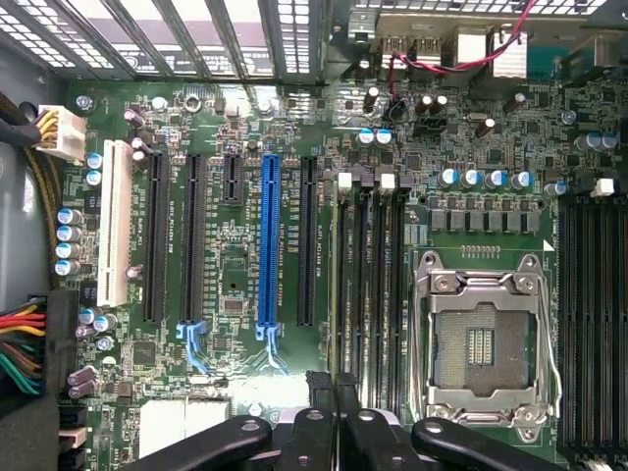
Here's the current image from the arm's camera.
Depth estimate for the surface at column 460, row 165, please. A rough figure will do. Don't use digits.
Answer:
nine inches
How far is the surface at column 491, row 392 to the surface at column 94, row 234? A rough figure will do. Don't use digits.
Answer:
nine inches
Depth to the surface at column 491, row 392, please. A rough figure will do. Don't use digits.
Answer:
eight inches
